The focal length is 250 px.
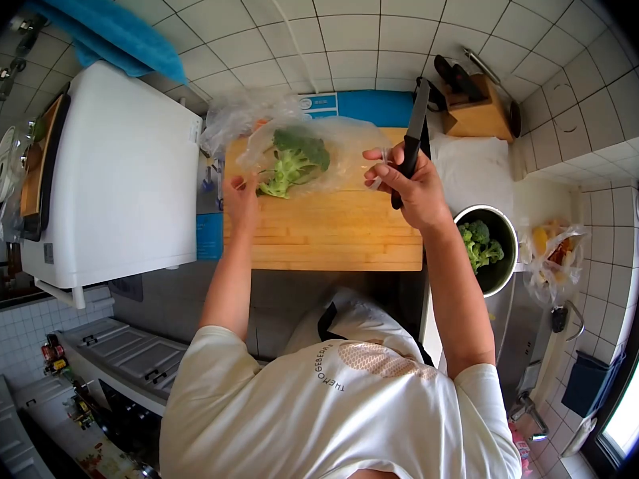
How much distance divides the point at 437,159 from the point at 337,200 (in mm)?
268

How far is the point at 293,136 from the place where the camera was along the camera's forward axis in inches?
15.56

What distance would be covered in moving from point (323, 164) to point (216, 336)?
35.8 cm

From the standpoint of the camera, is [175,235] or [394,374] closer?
[394,374]

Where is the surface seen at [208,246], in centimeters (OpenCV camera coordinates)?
(-28.3, 1.5, 58.4)

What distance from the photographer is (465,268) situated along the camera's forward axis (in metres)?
0.272

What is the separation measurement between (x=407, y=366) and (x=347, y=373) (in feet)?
0.278

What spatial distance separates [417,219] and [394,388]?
0.201 m

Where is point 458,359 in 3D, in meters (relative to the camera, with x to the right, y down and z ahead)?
(0.202, 0.169, 0.281)

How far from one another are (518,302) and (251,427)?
85.7 centimetres

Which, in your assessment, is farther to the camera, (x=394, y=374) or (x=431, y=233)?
(x=431, y=233)

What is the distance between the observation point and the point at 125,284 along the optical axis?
62.93 inches

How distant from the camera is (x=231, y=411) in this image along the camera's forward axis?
19.3 cm

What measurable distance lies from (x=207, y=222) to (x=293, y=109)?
0.347 metres

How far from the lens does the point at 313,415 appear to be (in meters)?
0.194

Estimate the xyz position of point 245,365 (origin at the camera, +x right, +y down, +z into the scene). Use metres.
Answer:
(-0.097, 0.166, 0.284)

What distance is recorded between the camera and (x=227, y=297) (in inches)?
15.16

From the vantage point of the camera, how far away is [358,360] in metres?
0.269

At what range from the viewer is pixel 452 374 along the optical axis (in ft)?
0.960

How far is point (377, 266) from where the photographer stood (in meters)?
0.492
